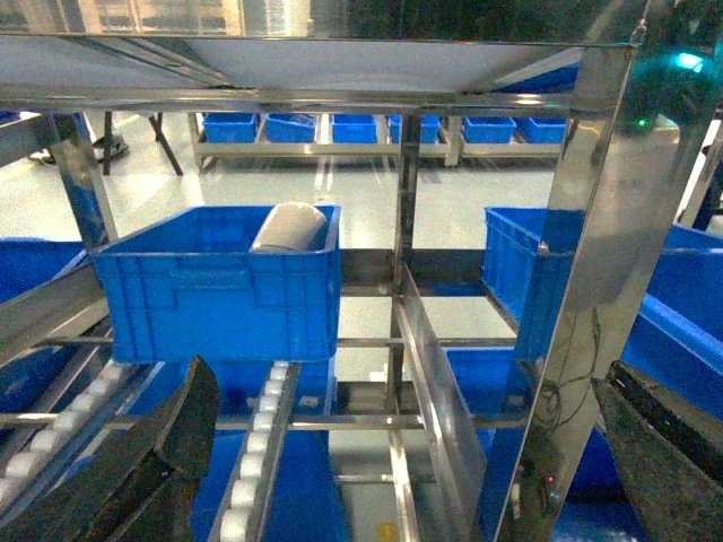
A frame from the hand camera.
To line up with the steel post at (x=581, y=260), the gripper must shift right.
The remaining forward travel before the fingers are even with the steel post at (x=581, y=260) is 0.10 metres.
